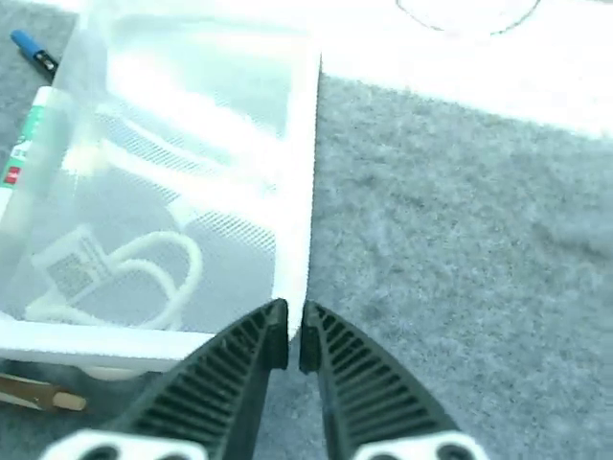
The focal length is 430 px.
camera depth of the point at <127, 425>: 7.8 cm
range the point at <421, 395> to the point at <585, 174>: 17.8 cm
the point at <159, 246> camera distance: 18.8 cm
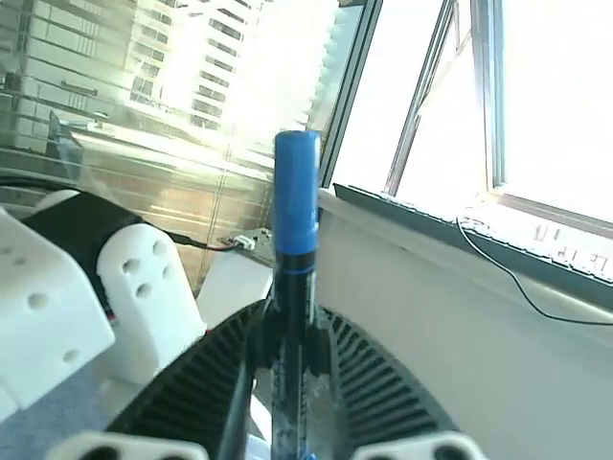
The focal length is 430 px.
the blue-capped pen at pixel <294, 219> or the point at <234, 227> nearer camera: the blue-capped pen at pixel <294, 219>
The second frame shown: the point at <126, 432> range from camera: 7.7 cm
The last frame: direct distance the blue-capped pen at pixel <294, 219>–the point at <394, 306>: 58.1 cm
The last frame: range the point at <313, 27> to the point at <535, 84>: 46.7 cm
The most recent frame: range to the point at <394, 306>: 65.8 cm
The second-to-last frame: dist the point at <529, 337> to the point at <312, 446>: 10.0 cm
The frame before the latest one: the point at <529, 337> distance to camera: 18.3 cm
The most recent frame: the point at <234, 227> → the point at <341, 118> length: 27.8 cm
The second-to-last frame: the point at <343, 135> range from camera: 22.4 cm
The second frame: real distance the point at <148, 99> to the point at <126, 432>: 61.3 cm
